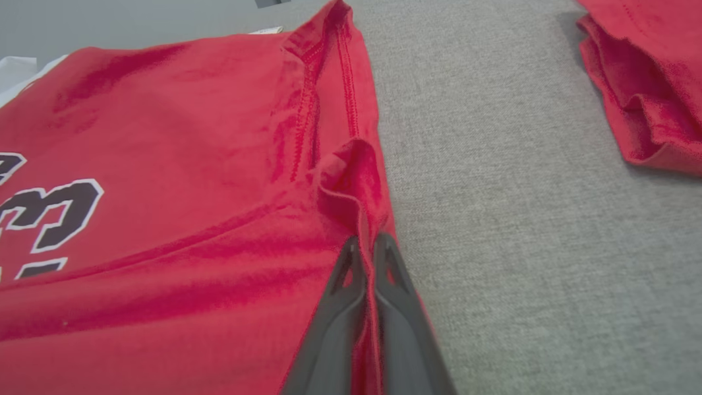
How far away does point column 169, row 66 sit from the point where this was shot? 8.9 inches
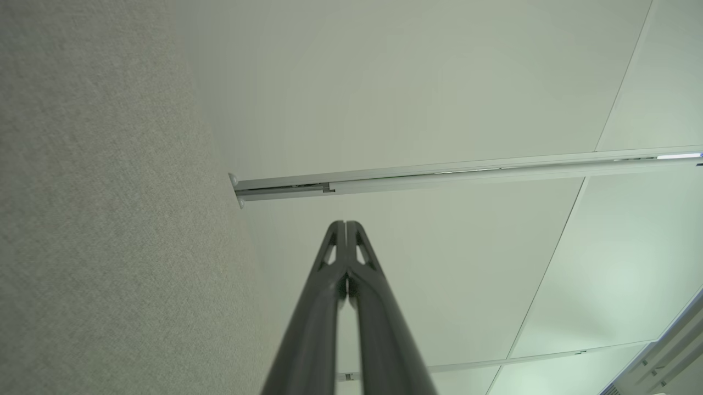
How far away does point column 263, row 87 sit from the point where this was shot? 24.4 inches
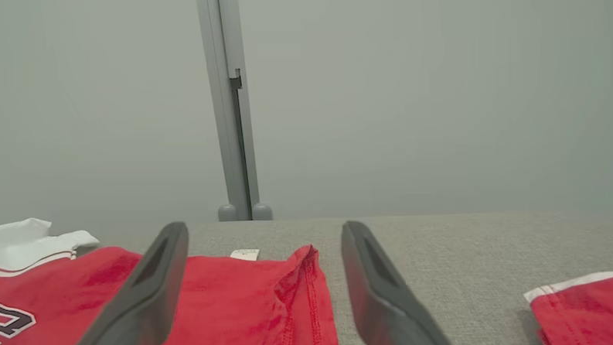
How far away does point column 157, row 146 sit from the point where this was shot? 28.8 inches
